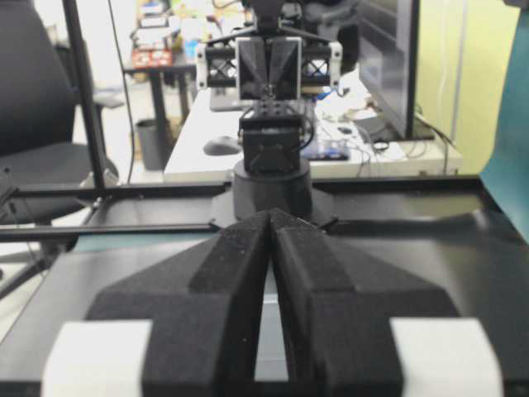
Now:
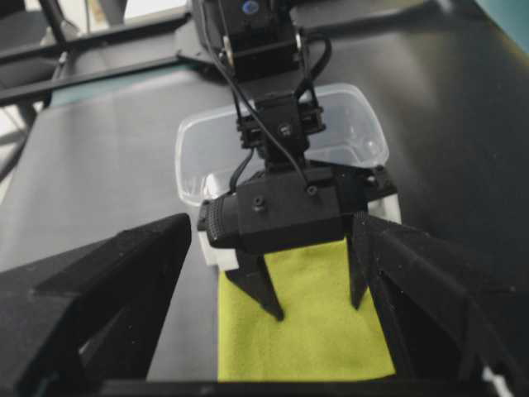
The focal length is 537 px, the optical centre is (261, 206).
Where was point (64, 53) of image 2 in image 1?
[100, 198]
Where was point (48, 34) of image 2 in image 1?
[89, 178]
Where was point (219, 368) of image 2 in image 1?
out of view
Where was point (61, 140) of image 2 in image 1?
[76, 289]
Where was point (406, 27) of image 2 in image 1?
[439, 237]
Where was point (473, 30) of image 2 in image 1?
[507, 252]
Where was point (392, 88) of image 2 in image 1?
hidden
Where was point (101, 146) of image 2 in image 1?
hidden
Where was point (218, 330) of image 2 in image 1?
out of view
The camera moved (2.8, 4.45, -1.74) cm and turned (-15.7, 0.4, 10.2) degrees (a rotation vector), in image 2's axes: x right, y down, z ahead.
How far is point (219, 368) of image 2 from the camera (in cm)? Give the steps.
In image 1: out of view, so can't triangulate
Estimated depth ≈ 41.1 cm
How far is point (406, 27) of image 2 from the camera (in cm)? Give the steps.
In image 1: (439, 237)
Lens distortion: small
Without the rotation = (439, 237) rotated by (15.7, -0.4, -10.2) degrees = (430, 56)
Shift in y = 56 - 27 = 29 px
Pixels from centre = 56 - 206 = -150 px
Depth = (focal length · move down - pixels from centre · move ahead) / shift = (537 · 4.45 - (-150) · (-1.74)) / 29 = (2389.65 - 261) / 29 = 2128.65 / 29 = 73.4 cm
